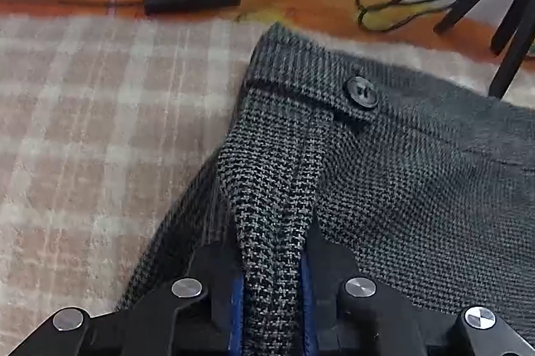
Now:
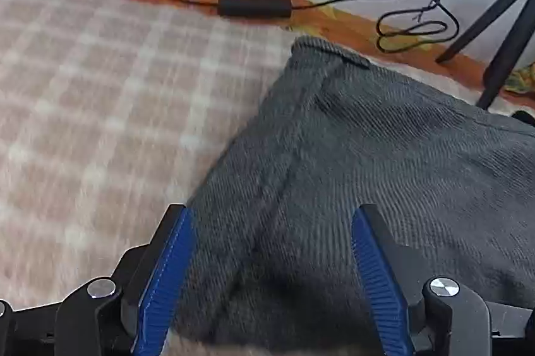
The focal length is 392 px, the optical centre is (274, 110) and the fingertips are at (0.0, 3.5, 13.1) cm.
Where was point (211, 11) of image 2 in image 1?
[137, 12]
